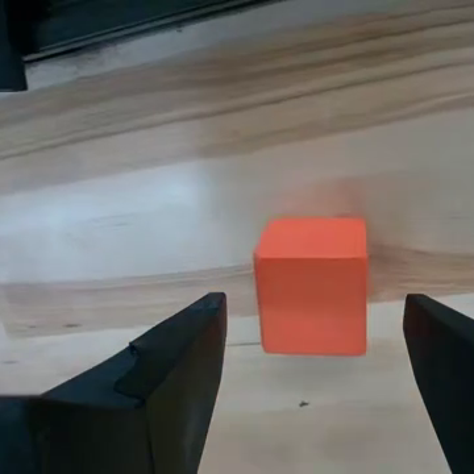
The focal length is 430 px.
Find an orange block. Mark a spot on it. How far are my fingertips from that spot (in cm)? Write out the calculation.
Where the fingertips would meet: at (324, 315), depth: about 11.0 cm
Orange block: at (310, 258), depth: about 11.1 cm
Ahead = object depth - fingertip depth = 11.1 - 11.0 = 0.1 cm
Right of the fingertips: about -0.4 cm
Down from the fingertips: about -1.4 cm
Straight-line distance = sqrt(ahead^2 + right^2 + down^2) = sqrt(0.1^2 + (-0.4)^2 + (-1.4)^2) = 1.5 cm
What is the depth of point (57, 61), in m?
0.131
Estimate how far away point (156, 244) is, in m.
0.150
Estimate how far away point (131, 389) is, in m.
0.060
